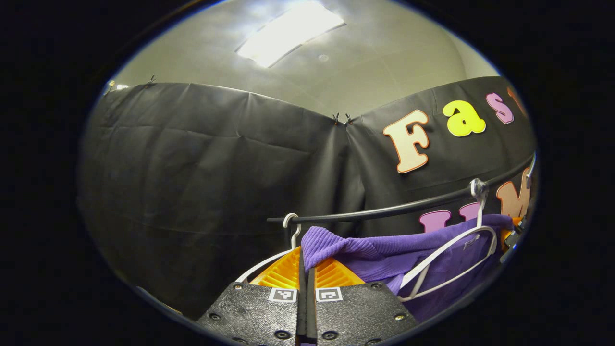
Camera distance of pixel (287, 142) (centimeters)?
Answer: 66.5cm
Say which is more distant from the camera: the black rail near (408, 206) or pixel (430, 153).
Answer: pixel (430, 153)
Give me the depth of pixel (280, 105). Use centimeters.
Answer: 72.6cm
Using depth, how far is the black rail near (408, 206) from pixel (430, 153) (centimeters)?
Answer: 55.5cm
